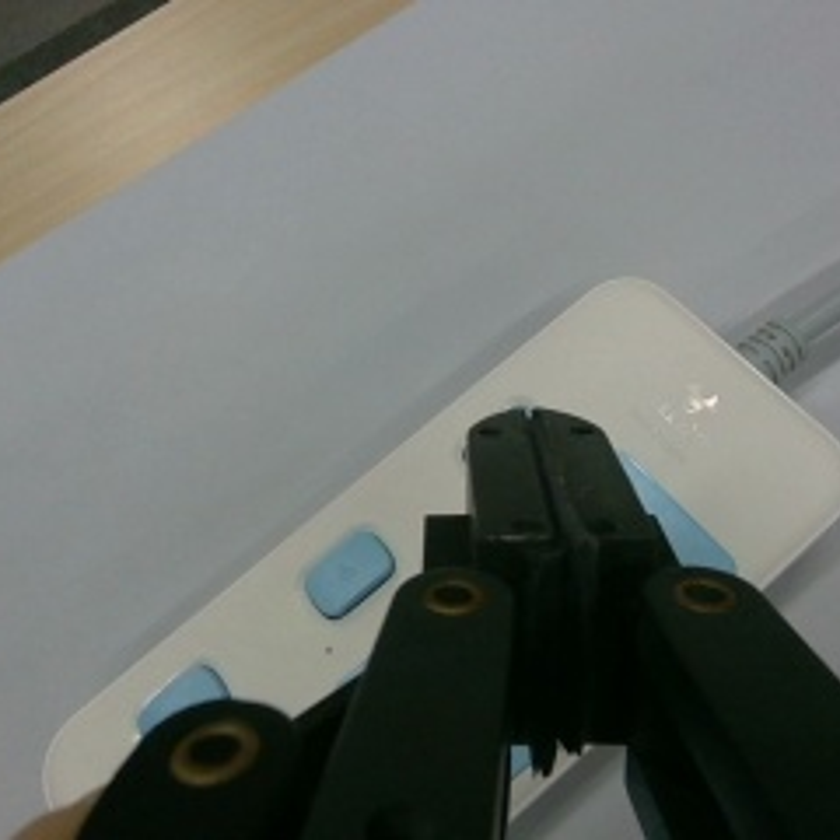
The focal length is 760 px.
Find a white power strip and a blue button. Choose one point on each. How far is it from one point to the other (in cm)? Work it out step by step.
White power strip: at (743, 481), depth: about 15.3 cm
Blue button: at (351, 568), depth: about 15.6 cm
Difference in the image plane: about 8.2 cm
Depth difference = 15.6 - 15.3 = 0.3 cm
Straight-line distance = sqrt(difference in the image plane^2 + depth difference^2) = sqrt(8.2^2 + 0.3^2) = 8.2 cm
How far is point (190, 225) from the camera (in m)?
0.239
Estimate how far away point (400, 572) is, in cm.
15.6
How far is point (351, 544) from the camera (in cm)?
15.8
